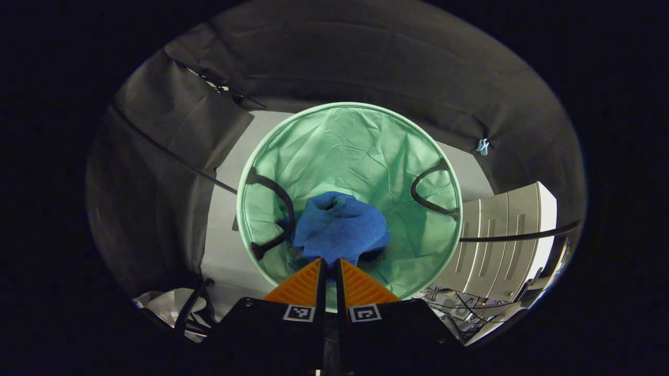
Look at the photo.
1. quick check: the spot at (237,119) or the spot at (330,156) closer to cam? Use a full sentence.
Of the spot at (237,119) and the spot at (330,156), the one in front from the camera's view is the spot at (330,156).
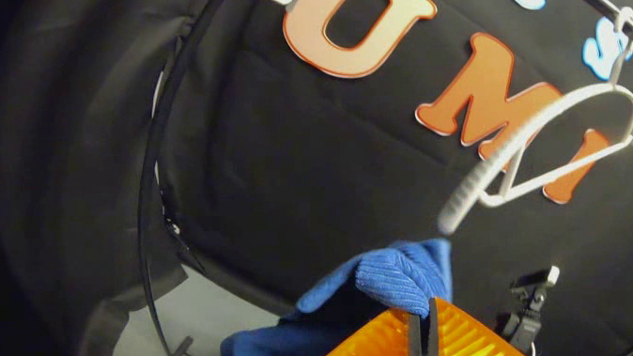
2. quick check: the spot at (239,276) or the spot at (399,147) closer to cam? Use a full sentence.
Of the spot at (239,276) and the spot at (399,147), the one in front from the camera's view is the spot at (399,147).
